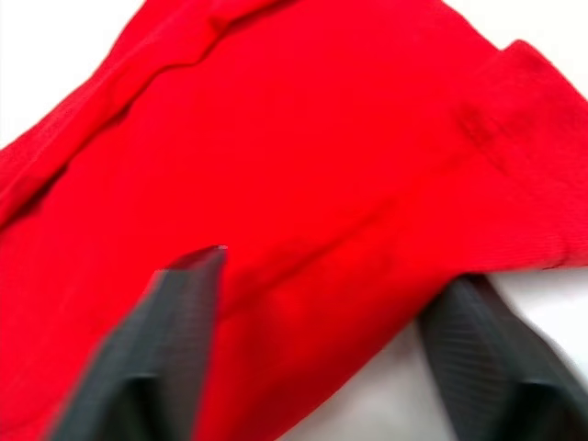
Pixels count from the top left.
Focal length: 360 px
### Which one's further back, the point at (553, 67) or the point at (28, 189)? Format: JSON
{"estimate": "point at (28, 189)"}

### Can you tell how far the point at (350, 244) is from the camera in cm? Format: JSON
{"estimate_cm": 9.7}

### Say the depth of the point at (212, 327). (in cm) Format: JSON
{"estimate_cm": 8.4}

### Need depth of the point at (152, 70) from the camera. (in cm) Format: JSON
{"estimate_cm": 15.9}

